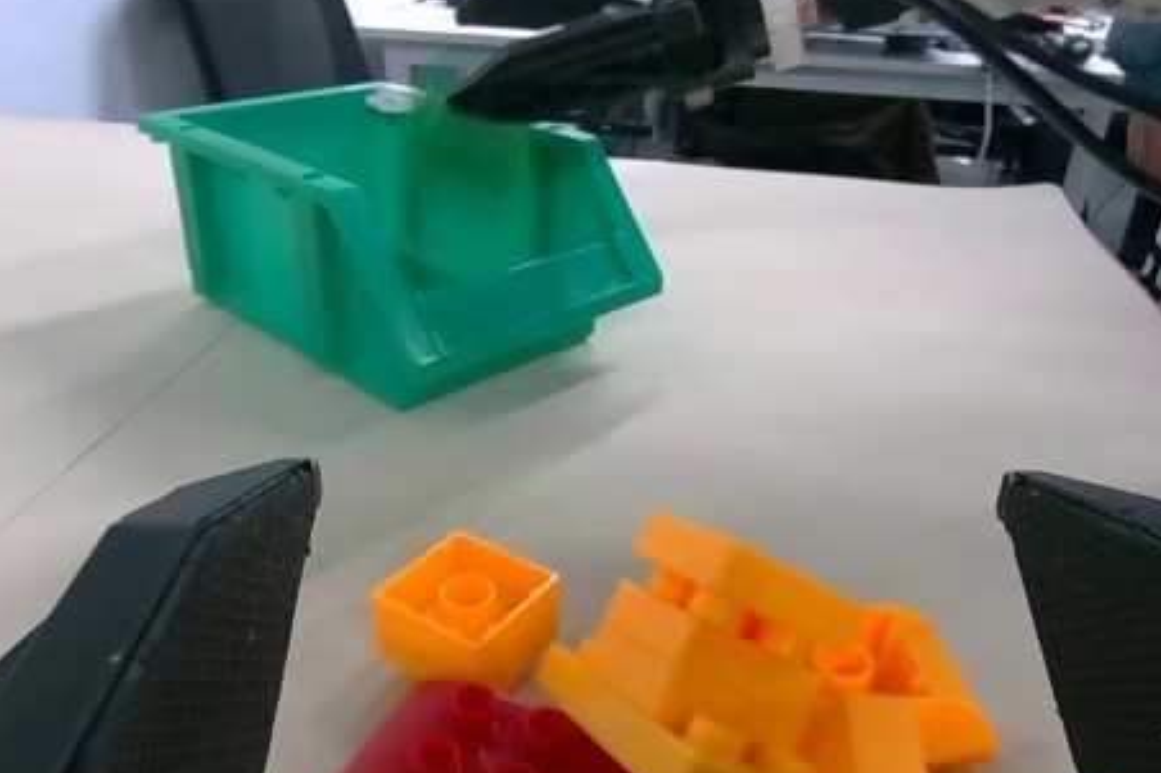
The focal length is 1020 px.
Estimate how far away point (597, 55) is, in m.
0.314
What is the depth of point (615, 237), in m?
0.401
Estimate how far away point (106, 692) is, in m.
0.061
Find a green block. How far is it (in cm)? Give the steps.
Pixel: (427, 247)
Edges: (195, 288), (602, 153)
Apparent size = sqrt((602 - 195)**2 + (288 - 153)**2) = 429 px
Actual size ~ 17.8 cm
Distance from the camera = focal length * actual size / apparent size = 1020 * 17.8 / 429 = 42.3 cm
